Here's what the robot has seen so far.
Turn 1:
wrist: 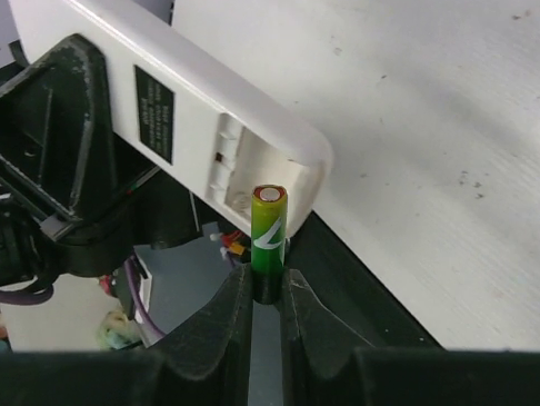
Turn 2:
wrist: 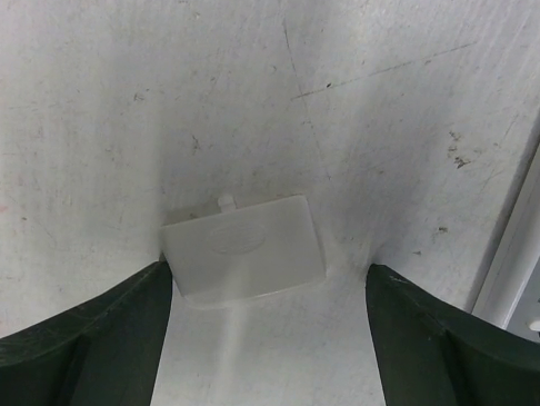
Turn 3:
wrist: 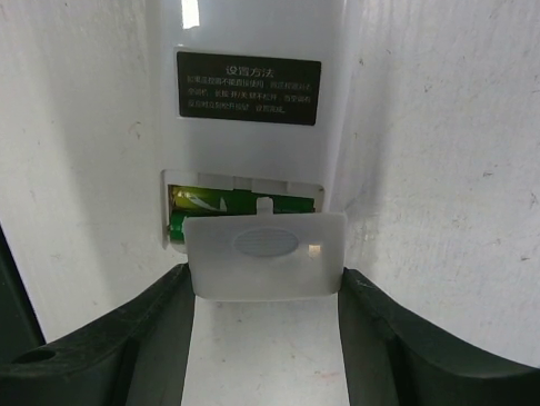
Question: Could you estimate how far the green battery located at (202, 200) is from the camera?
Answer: approximately 13.3cm

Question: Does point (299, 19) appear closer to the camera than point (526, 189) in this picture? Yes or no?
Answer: yes

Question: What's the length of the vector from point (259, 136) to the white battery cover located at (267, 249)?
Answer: approximately 3.5cm

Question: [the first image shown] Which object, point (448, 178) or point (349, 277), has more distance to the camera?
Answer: point (349, 277)

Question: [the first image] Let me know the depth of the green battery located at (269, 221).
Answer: approximately 11.9cm

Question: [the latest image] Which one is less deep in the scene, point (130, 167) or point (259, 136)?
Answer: point (259, 136)

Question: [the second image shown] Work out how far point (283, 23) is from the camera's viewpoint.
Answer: approximately 11.1cm

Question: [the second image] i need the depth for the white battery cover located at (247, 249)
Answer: approximately 14.5cm

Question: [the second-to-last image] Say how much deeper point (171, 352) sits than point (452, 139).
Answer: approximately 4.4cm

